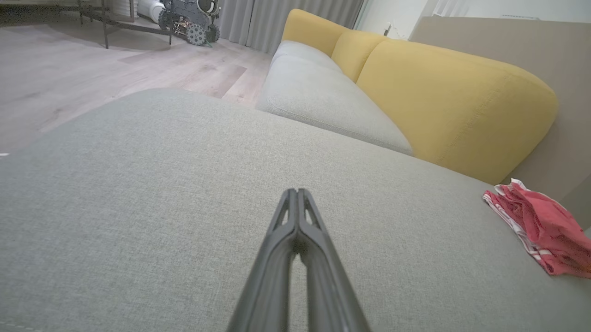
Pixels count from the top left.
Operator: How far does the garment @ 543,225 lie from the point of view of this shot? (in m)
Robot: 0.359m.
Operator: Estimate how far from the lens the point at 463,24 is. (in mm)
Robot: 1199mm.
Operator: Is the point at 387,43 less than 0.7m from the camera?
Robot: No.
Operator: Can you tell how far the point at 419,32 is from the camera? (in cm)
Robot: 160.3cm.
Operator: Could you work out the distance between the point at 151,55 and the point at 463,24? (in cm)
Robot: 210.4cm.
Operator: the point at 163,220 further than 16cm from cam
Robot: Yes.
